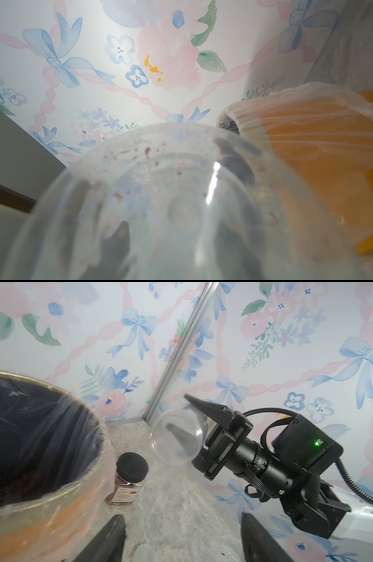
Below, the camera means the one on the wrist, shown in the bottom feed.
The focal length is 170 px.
Is the black-lidded jar seen at <129, 478> left or right of the robot hand? Answer: Left.
How far must the end effector move forward until its tips are level with the black-lidded jar seen at <129, 478>? (Unit: cm) Answer: ~26.0 centimetres.
The translucent lid seen at <144, 556> is how far from the camera? (Unit: cm) Answer: ~41.8 centimetres.
sideways move needed to align with the translucent lid seen at <144, 556>? (Unit: cm) Answer: 9.4 centimetres left.
